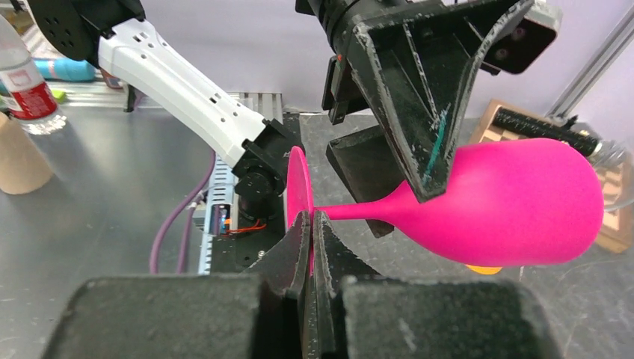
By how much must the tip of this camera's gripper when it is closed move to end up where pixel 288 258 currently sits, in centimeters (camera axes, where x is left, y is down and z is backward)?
(0.6, 0.5, 6.0)

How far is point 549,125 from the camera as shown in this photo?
0.639 m

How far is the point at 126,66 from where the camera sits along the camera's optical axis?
0.356 meters

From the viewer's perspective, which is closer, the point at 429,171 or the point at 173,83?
the point at 429,171

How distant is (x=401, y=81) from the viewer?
15.6 centimetres

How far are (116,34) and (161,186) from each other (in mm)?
235

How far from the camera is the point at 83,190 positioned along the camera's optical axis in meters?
0.487

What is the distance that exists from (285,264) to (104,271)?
42.6 centimetres

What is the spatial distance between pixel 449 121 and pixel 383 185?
0.080 metres

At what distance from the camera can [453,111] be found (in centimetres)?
15.4

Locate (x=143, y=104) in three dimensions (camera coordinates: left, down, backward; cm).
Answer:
(34.3, -15.2, -63.8)

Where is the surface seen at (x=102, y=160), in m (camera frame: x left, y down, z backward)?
(0.353, -0.034, -0.530)

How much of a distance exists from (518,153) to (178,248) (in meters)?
0.416

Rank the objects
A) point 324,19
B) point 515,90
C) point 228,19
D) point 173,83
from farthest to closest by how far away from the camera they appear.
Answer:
point 515,90, point 228,19, point 173,83, point 324,19

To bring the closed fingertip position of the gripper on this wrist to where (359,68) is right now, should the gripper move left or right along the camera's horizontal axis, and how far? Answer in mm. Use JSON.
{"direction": "right", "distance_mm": 22}

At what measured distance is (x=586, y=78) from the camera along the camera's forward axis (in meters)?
0.756

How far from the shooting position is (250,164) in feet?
1.271

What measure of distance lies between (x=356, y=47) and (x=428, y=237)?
11.0 centimetres

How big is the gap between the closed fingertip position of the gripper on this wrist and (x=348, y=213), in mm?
39

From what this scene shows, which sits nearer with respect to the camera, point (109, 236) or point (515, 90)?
point (109, 236)

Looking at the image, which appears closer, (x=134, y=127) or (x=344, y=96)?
(x=344, y=96)

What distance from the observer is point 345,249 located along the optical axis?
9.8 cm

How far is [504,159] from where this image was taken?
0.592 feet

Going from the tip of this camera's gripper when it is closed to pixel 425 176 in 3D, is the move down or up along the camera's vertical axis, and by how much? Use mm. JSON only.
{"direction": "up", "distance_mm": 19}

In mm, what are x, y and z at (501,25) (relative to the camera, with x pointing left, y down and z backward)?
(-93, -78, -159)

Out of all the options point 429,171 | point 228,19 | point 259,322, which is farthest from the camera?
point 228,19

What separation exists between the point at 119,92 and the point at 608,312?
91.4cm
